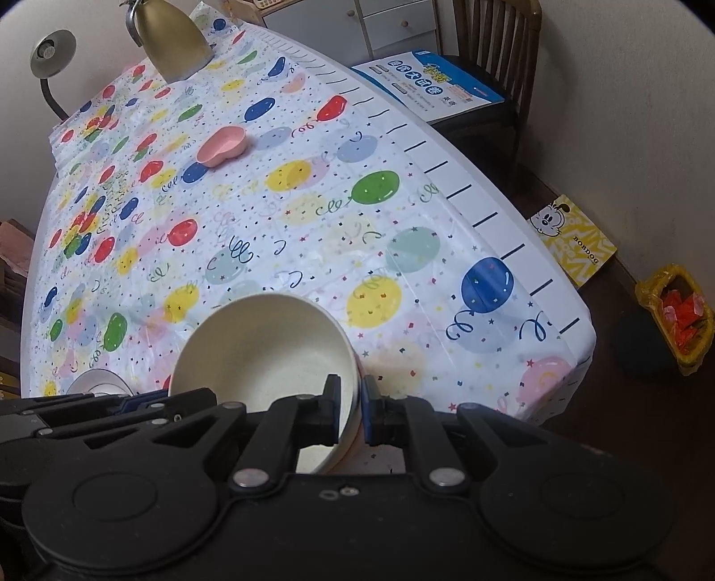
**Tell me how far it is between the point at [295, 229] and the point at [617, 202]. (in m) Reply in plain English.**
The point at [617, 202] lies at a distance from the point at [295, 229] of about 0.949 metres.

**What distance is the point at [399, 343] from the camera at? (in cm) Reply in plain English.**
From where the picture was taken, the point at [399, 343] is about 24.6 centimetres away.

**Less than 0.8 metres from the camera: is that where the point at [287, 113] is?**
yes

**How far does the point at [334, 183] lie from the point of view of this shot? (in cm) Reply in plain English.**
In this image, the depth of the point at [334, 183] is roughly 32.1 centimetres.

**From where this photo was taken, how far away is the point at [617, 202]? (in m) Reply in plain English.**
In camera coordinates, the point at [617, 202] has a depth of 0.705 metres.

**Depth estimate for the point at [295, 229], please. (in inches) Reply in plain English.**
The point at [295, 229] lies at roughly 12.2 inches from the camera.

